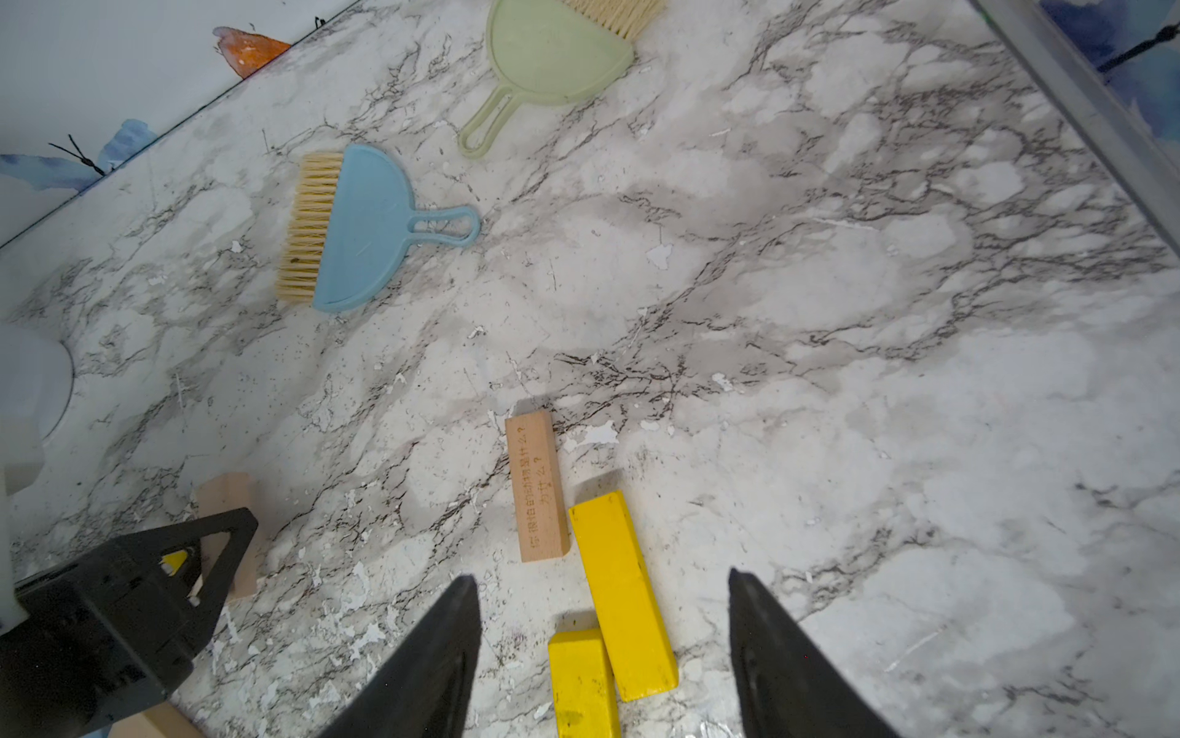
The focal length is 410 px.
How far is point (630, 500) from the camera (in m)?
0.235
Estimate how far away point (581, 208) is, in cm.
27.1
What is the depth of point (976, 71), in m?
0.231
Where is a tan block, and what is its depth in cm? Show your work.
Location: (535, 486)
Edge pixels: (512, 489), (561, 482)
Apparent span = √((561 - 512)² + (489 - 482)²) = 49 px
Physical span ≈ 2.9 cm
Depth = focal length · physical span / apparent span = 410 · 2.9 / 49 = 24.3 cm
